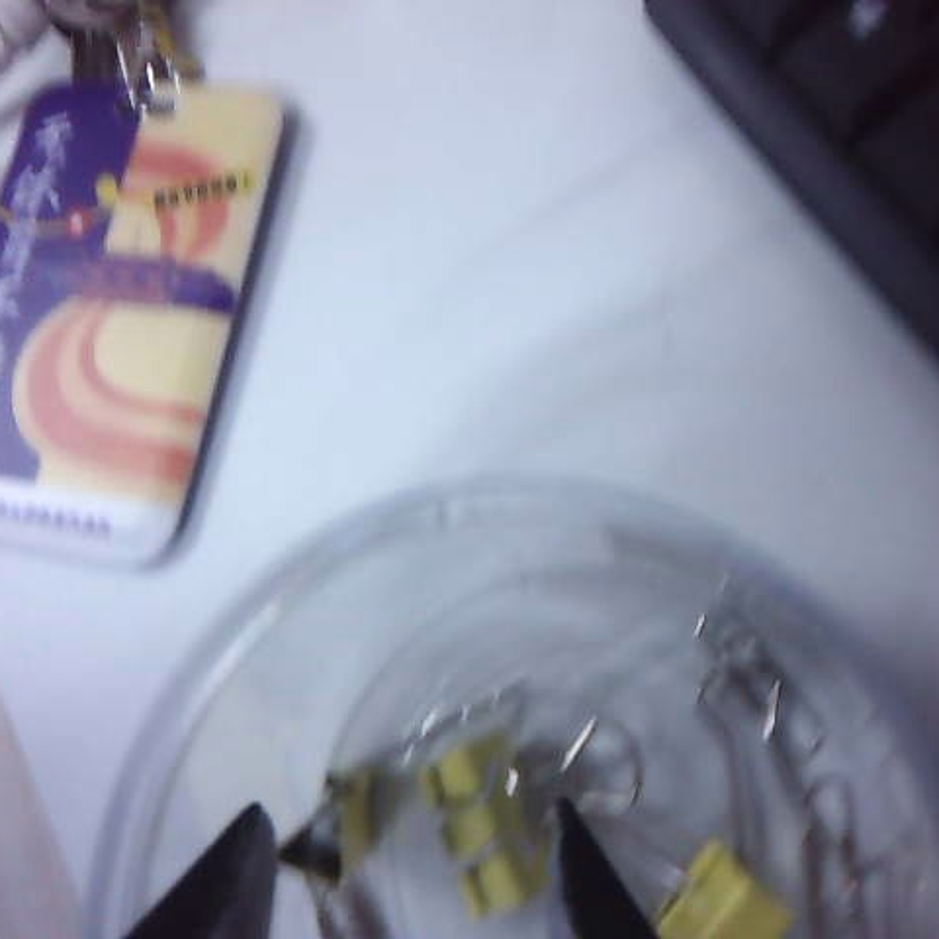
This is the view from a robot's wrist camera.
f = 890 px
Shift needed to aim at the clips at <486, 832>, excluding any forward motion? Measure in cm.
=> About 0.6 centimeters right and 4.8 centimeters down.
Gripper needs to go left or right to reach the box at <257, 626>?
=> From what I can see, left.
What's the forward offset of the clips at <486, 832> from the fingertips along the tool axis? Measure in cm.
=> Estimated 3.3 centimeters.
